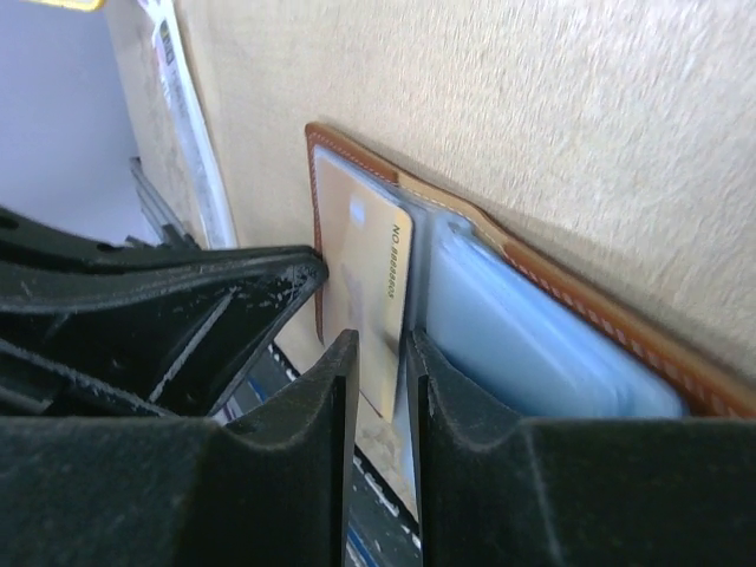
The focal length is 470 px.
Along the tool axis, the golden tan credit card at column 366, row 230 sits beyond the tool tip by 2.6cm.
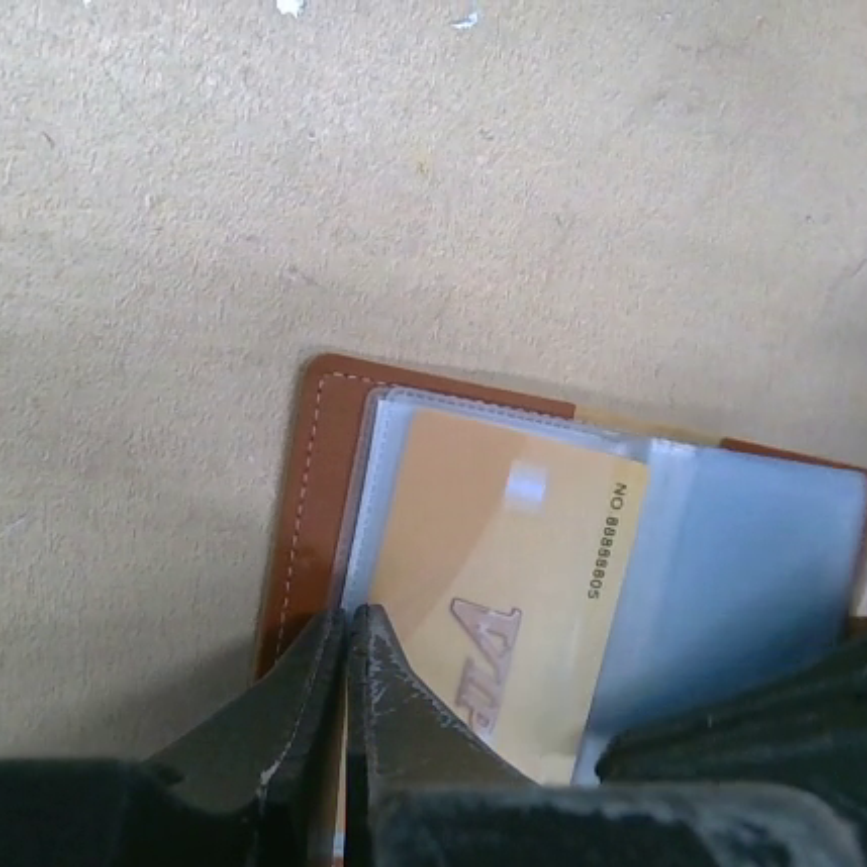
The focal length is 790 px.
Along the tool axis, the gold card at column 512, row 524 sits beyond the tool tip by 2.1cm.
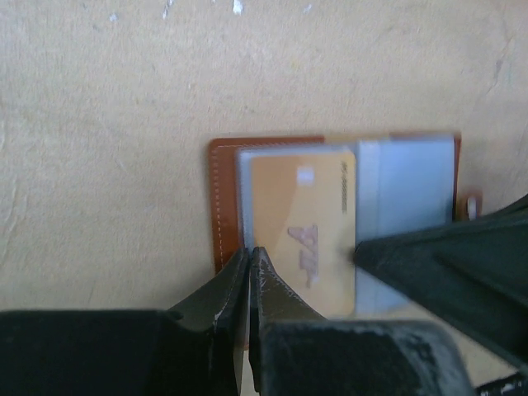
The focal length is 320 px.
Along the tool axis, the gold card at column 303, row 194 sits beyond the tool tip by 2.7cm.
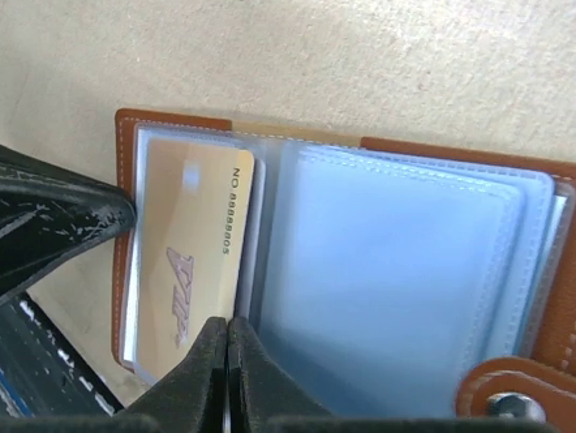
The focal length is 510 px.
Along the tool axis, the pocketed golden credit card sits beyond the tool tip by 4.4cm.
